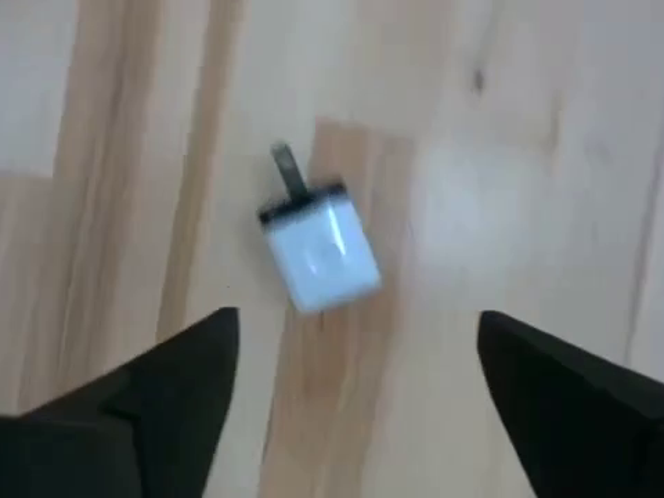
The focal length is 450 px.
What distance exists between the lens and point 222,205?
158 mm

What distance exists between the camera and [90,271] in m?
0.155

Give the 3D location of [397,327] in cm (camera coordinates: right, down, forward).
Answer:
(2.4, 2.9, 16.6)

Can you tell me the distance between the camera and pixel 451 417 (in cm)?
16.9

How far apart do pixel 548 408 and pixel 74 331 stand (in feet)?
0.491

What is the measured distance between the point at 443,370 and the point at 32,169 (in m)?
0.163

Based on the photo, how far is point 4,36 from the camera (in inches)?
5.87

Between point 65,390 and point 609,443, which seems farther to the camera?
point 65,390

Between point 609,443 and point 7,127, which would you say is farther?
point 7,127

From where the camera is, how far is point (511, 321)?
9.9 cm

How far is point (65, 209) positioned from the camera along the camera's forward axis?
0.153m

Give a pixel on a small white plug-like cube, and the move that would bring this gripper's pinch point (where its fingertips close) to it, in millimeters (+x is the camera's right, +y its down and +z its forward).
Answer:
[318, 252], offset (-11, -18, 29)

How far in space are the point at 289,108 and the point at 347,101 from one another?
0.83 inches

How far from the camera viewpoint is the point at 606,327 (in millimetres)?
174

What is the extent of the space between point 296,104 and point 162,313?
8.8 centimetres

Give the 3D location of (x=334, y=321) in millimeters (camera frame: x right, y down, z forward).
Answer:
(1, 26, 164)

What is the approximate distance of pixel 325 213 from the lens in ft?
0.452
